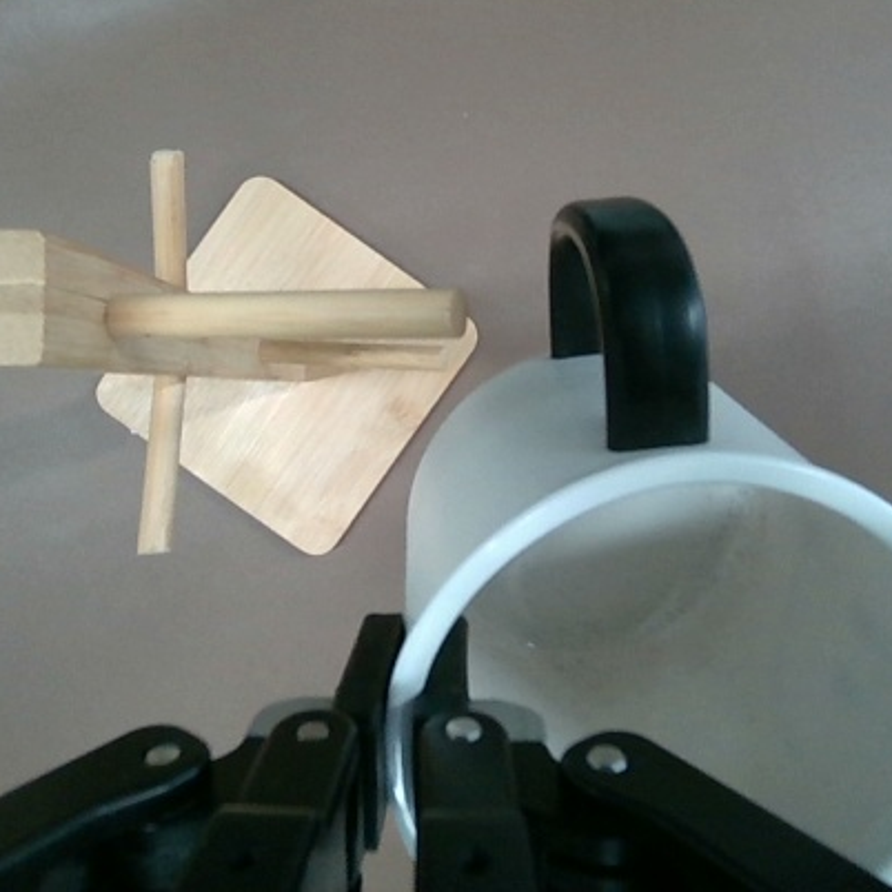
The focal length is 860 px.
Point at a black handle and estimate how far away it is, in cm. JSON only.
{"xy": [633, 318], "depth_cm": 12.6}
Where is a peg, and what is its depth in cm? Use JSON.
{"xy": [291, 311], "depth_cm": 18.0}
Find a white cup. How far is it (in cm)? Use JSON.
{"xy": [724, 651], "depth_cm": 20.1}
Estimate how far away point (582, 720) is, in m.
0.204
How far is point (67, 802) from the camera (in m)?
0.100
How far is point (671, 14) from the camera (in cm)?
50.8
